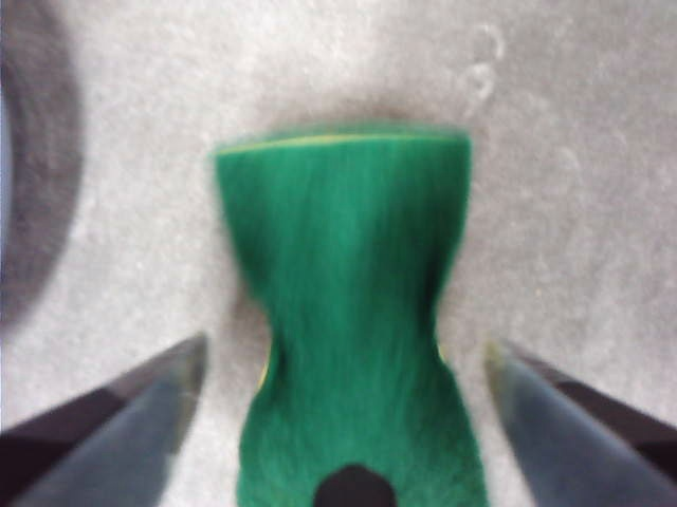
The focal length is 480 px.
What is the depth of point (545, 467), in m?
0.102
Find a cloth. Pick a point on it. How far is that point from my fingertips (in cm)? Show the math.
Where the fingertips would meet: pixel (346, 343), depth ~ 13.4 cm
Cloth: pixel (349, 337), depth ~ 11.9 cm
Forward = object depth - fingertip depth = 11.9 - 13.4 = -1.5 cm
Right of the fingertips ~ 0.1 cm
Down from the fingertips ~ -0.5 cm
Total distance = sqrt(forward**2 + right**2 + down**2) = sqrt((-1.5)**2 + 0.1**2 + (-0.5)**2) = 1.6 cm
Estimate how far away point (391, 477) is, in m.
0.120
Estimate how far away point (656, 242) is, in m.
0.151
